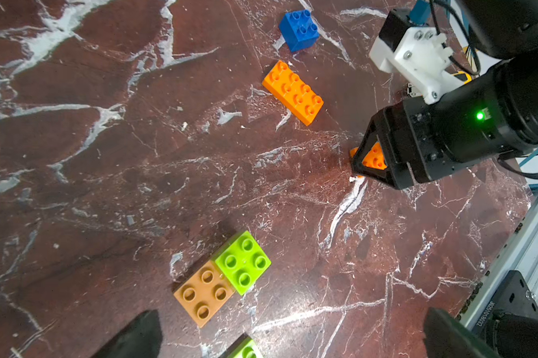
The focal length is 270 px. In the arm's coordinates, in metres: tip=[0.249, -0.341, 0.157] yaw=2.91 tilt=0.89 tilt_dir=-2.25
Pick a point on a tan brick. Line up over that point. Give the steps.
Tan brick: pixel (204, 293)
Spot straight below the gripper: (208, 286)
Offset right in the picture ≈ -0.003 m
Offset up in the picture ≈ -0.005 m
Picture right, in the arm's axes = (cos(yaw), sin(yaw)) = (cos(2.91), sin(2.91)) = (-0.973, 0.230)
Picture up, in the arm's axes = (-sin(yaw), cos(yaw)) = (-0.230, -0.973)
Move = offset right × picture right + offset up × picture up = -0.003 × (-0.973, 0.230) + (-0.005) × (-0.230, -0.973) = (0.004, 0.004) m
Goal = tip + move = (0.249, -0.341) + (0.004, 0.004) = (0.253, -0.337) m
Length of the move = √(0.004² + 0.004²) = 0.006 m
Already lined up (within 0.02 m)? 0.006 < 0.02, so yes
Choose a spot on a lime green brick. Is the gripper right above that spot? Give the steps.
Lime green brick: pixel (244, 263)
Spot straight below the gripper: (208, 286)
Offset right in the picture ≈ 0.020 m
Offset up in the picture ≈ 0.016 m
Picture right, in the arm's axes = (cos(yaw), sin(yaw)) = (cos(2.91), sin(2.91)) = (-0.973, 0.230)
Picture up, in the arm's axes = (-sin(yaw), cos(yaw)) = (-0.230, -0.973)
Move = offset right × picture right + offset up × picture up = 0.020 × (-0.973, 0.230) + 0.016 × (-0.230, -0.973) = (-0.023, -0.011) m
Goal = tip + move = (0.249, -0.341) + (-0.023, -0.011) = (0.226, -0.352) m
Length of the move = √((-0.023)² + (-0.011)²) = 0.025 m
Lined up (within 0.02 m)? 0.025 ≥ 0.02, so no
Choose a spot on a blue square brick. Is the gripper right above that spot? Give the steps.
Blue square brick: pixel (299, 30)
Spot straight below the gripper: (208, 286)
Offset right in the picture ≈ 0.069 m
Offset up in the picture ≈ 0.235 m
Picture right, in the arm's axes = (cos(yaw), sin(yaw)) = (cos(2.91), sin(2.91)) = (-0.973, 0.230)
Picture up, in the arm's axes = (-sin(yaw), cos(yaw)) = (-0.230, -0.973)
Move = offset right × picture right + offset up × picture up = 0.069 × (-0.973, 0.230) + 0.235 × (-0.230, -0.973) = (-0.121, -0.213) m
Goal = tip + move = (0.249, -0.341) + (-0.121, -0.213) = (0.128, -0.554) m
Length of the move = √((-0.121)² + (-0.213)²) = 0.245 m
Lined up (within 0.02 m)? 0.245 ≥ 0.02, so no
